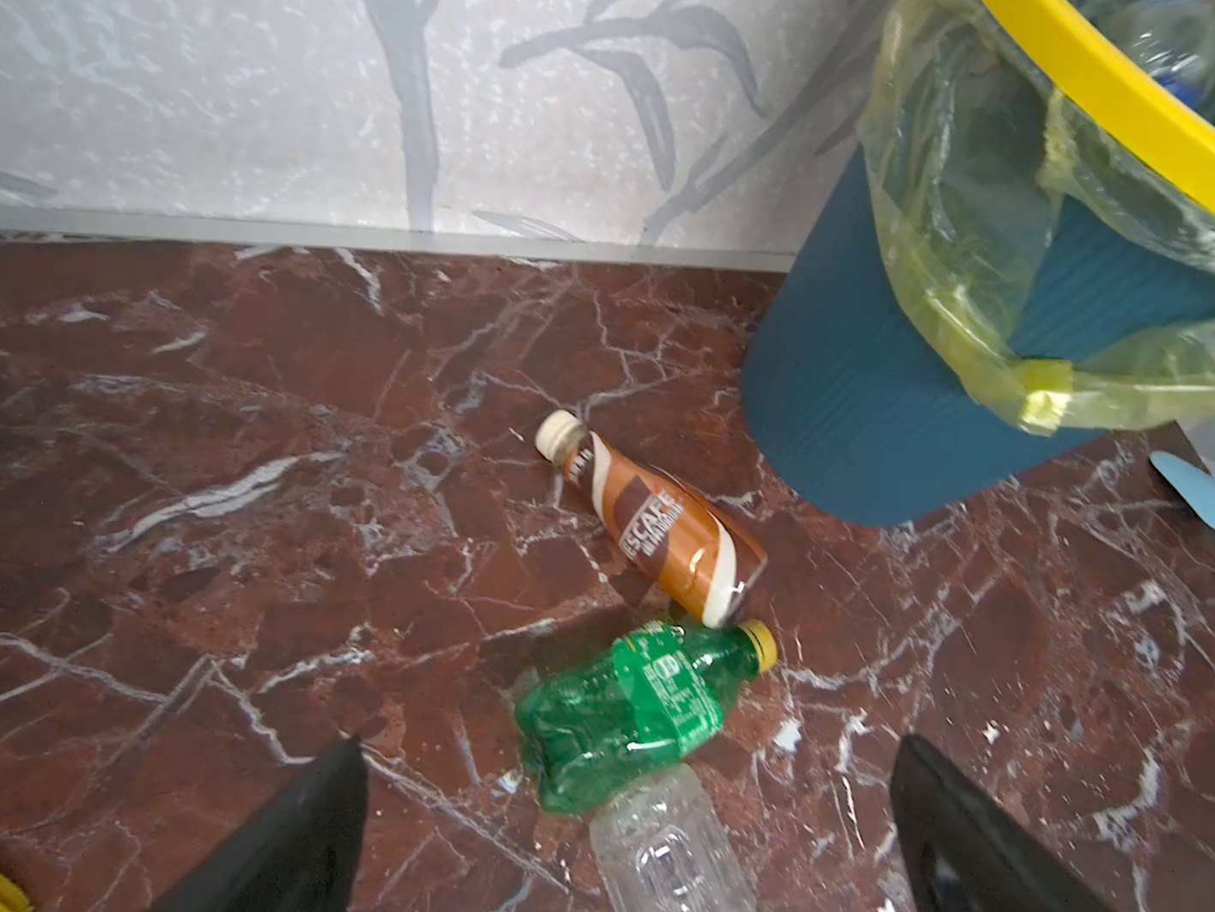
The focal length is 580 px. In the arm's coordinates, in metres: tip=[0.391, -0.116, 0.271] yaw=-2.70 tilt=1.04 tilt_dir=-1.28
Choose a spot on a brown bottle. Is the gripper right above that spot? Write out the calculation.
Brown bottle: pixel (680, 540)
Spot straight below the gripper: (500, 814)
Offset right in the picture: about 0.087 m
Offset up in the picture: about 0.129 m
Picture right, in the arm's axes = (cos(yaw), sin(yaw)) = (cos(-2.70), sin(-2.70)) = (-0.904, -0.427)
Picture up, in the arm's axes = (-sin(yaw), cos(yaw)) = (0.427, -0.904)
Move = offset right * picture right + offset up * picture up = 0.087 * (-0.904, -0.427) + 0.129 * (0.427, -0.904) = (-0.024, -0.154) m
Goal = tip + move = (0.391, -0.116) + (-0.024, -0.154) = (0.367, -0.270) m
Distance to move = sqrt((-0.024)^2 + (-0.154)^2) = 0.156 m
Lined up (within 0.02 m)? 0.156 >= 0.02, so no
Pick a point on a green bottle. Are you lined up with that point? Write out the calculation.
Green bottle: pixel (611, 719)
Spot straight below the gripper: (500, 814)
Offset right in the picture: about 0.050 m
Offset up in the picture: about 0.040 m
Picture right, in the arm's axes = (cos(yaw), sin(yaw)) = (cos(-2.70), sin(-2.70)) = (-0.904, -0.427)
Picture up, in the arm's axes = (-sin(yaw), cos(yaw)) = (0.427, -0.904)
Move = offset right * picture right + offset up * picture up = 0.050 * (-0.904, -0.427) + 0.040 * (0.427, -0.904) = (-0.028, -0.058) m
Goal = tip + move = (0.391, -0.116) + (-0.028, -0.058) = (0.363, -0.174) m
Distance to move = sqrt((-0.028)^2 + (-0.058)^2) = 0.064 m
Lined up (within 0.02 m)? 0.064 >= 0.02, so no
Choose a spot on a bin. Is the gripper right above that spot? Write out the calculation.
Bin: pixel (1081, 257)
Spot straight below the gripper: (500, 814)
Offset right in the picture: about 0.187 m
Offset up in the picture: about 0.169 m
Picture right, in the arm's axes = (cos(yaw), sin(yaw)) = (cos(-2.70), sin(-2.70)) = (-0.904, -0.427)
Picture up, in the arm's axes = (-sin(yaw), cos(yaw)) = (0.427, -0.904)
Move = offset right * picture right + offset up * picture up = 0.187 * (-0.904, -0.427) + 0.169 * (0.427, -0.904) = (-0.097, -0.233) m
Goal = tip + move = (0.391, -0.116) + (-0.097, -0.233) = (0.294, -0.349) m
Distance to move = sqrt((-0.097)^2 + (-0.233)^2) = 0.252 m
Lined up (within 0.02 m)? 0.252 >= 0.02, so no
